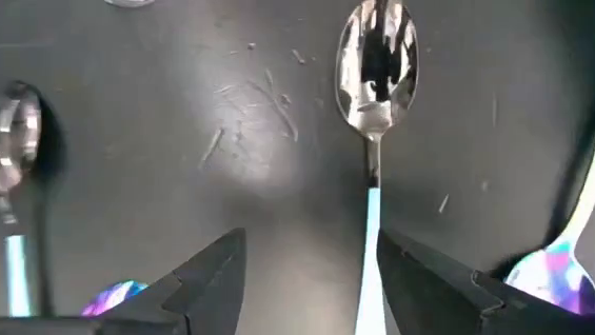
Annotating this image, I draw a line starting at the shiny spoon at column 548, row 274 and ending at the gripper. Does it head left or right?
Left.
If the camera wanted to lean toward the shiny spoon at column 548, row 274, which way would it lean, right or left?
Right.
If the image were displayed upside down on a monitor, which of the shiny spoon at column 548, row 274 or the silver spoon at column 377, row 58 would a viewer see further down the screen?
The silver spoon.
